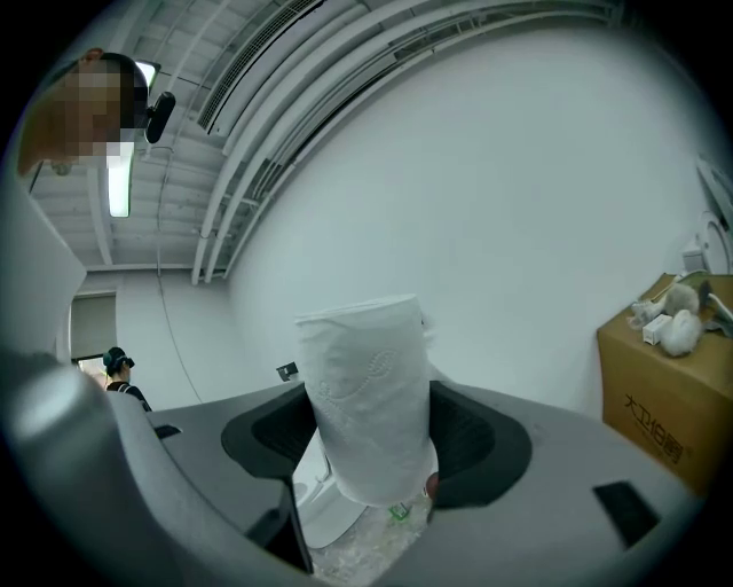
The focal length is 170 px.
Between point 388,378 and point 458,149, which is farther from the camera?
point 458,149

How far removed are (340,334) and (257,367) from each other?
2513 mm

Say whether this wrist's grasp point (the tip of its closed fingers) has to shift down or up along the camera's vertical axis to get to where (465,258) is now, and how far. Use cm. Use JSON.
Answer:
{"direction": "up", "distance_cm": 21.6}

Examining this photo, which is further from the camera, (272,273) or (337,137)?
(272,273)

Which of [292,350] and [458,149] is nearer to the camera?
[458,149]

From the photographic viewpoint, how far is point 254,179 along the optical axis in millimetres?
1269

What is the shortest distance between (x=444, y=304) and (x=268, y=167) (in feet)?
5.84

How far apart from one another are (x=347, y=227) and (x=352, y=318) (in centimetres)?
107.9

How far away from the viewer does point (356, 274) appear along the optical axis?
40.75 inches

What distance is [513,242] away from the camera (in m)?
0.61

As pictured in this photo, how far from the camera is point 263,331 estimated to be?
5.560 ft

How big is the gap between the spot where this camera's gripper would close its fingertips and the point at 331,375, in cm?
4.3

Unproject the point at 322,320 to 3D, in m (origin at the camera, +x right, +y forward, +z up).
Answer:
(-0.018, 0.067, -0.011)

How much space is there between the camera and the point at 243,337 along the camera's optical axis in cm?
205.8

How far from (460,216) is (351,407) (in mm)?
896

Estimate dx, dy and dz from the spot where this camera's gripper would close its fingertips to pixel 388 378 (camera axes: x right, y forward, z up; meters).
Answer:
(0.016, -0.038, 0.017)

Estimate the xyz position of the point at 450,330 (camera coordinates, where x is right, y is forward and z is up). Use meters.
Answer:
(0.400, 0.782, -0.179)

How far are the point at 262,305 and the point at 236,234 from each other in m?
1.27

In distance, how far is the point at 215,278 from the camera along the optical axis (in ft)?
7.08

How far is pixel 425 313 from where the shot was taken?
84.2cm

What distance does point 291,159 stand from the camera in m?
1.25

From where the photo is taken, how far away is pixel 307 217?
1240 millimetres

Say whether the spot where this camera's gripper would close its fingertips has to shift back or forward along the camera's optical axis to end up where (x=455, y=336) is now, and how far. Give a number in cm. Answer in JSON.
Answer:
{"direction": "forward", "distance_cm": 66.7}

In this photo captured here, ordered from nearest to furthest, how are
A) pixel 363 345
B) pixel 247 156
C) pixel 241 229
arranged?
1. pixel 363 345
2. pixel 247 156
3. pixel 241 229

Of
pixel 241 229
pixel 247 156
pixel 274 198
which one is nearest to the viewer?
pixel 247 156

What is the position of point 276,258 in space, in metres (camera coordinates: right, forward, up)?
(-0.846, 1.477, 0.327)

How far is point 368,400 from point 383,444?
2.9 cm
